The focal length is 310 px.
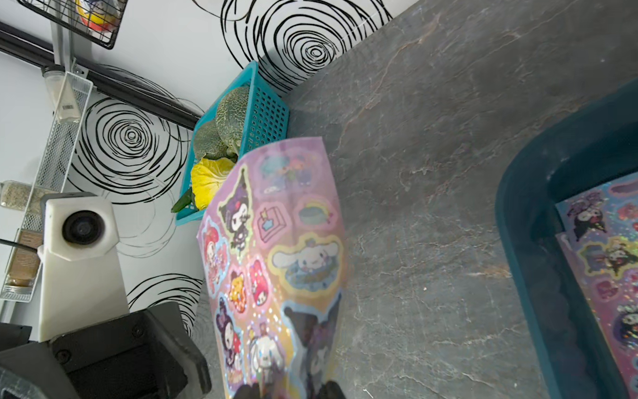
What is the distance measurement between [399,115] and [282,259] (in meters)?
0.350

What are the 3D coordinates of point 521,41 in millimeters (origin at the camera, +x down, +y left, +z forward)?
(-135, -185, 317)

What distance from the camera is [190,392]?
0.480 ft

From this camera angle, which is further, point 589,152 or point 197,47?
point 197,47

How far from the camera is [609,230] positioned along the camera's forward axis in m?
0.221

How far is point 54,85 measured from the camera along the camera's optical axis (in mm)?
607

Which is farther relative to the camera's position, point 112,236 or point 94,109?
point 94,109

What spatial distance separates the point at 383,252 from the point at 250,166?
0.914ft

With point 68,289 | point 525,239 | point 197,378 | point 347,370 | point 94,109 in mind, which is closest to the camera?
point 197,378

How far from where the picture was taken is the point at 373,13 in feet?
1.645

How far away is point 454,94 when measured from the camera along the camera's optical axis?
14.01 inches

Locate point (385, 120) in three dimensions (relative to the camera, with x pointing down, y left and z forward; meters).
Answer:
(-0.094, -0.084, 0.424)

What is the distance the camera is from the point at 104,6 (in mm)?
300

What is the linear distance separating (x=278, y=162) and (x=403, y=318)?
0.267m

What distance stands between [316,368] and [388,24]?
0.488 m

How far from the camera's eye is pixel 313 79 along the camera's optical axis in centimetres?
59.9

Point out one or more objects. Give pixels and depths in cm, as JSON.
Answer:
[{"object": "dark teal storage box", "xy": [527, 213], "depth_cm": 23.3}]

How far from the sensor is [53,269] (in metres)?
0.162
